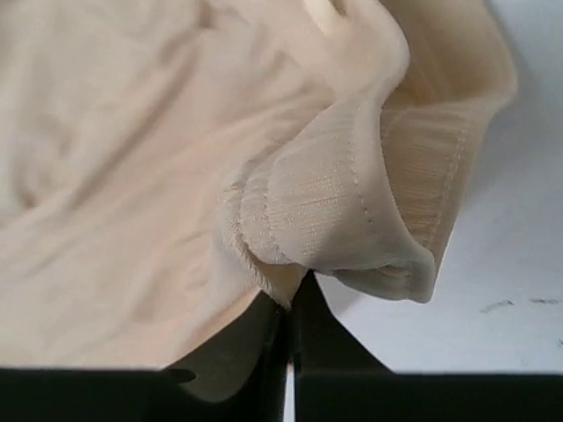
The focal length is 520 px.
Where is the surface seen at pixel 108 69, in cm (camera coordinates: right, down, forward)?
(-8.3, -6.8, 25.8)

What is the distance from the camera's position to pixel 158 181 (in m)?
0.28

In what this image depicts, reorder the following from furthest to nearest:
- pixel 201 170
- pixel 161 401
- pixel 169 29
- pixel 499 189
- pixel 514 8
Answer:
1. pixel 201 170
2. pixel 169 29
3. pixel 499 189
4. pixel 514 8
5. pixel 161 401

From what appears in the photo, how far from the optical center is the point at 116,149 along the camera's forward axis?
27.4cm

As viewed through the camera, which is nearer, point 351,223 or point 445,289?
point 351,223

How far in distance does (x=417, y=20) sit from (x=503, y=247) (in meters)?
0.11

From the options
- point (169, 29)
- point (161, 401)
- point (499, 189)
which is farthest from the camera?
point (169, 29)

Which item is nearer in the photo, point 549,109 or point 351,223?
point 351,223

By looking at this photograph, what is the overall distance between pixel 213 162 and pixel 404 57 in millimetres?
107

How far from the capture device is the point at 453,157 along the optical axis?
17.6 cm

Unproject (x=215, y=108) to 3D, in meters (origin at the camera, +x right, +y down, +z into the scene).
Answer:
(-0.031, -0.048, 0.248)

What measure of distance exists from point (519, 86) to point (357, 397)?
19.5 centimetres

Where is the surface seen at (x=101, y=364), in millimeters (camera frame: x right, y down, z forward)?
(-121, 104, 356)

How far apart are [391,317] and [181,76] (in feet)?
0.52

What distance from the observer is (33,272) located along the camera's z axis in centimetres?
34.5

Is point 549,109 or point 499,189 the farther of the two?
point 499,189

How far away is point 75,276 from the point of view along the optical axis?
332 mm

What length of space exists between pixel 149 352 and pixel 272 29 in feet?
0.70

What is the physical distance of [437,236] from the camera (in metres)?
0.17

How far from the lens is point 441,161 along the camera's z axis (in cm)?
17.6

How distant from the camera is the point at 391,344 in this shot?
0.27 metres

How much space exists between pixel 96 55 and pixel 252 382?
0.23 meters

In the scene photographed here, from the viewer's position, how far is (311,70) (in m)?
0.22
